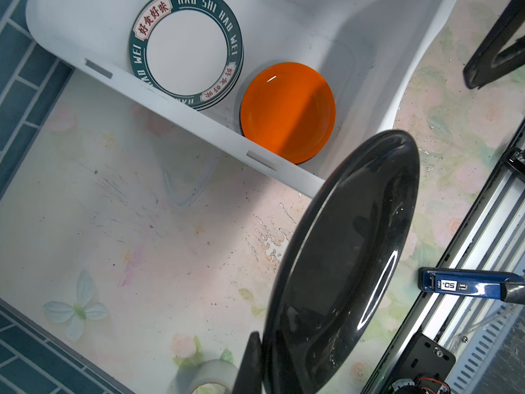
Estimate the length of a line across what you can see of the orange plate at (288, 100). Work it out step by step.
Actual size ≈ 15.0 cm
Edges: (248, 86), (331, 131)
Apparent size = √((331 - 248)² + (131 - 86)²) = 94 px
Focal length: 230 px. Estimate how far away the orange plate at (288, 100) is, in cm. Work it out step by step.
Depth = focal length · actual size / apparent size = 230 · 15.0 / 94 = 36.7 cm
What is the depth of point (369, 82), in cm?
37.5
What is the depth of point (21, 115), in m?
0.397
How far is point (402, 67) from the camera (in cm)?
26.0
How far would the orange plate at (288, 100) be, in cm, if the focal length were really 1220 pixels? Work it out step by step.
Depth = focal length · actual size / apparent size = 1220 · 15.0 / 94 = 194.7 cm
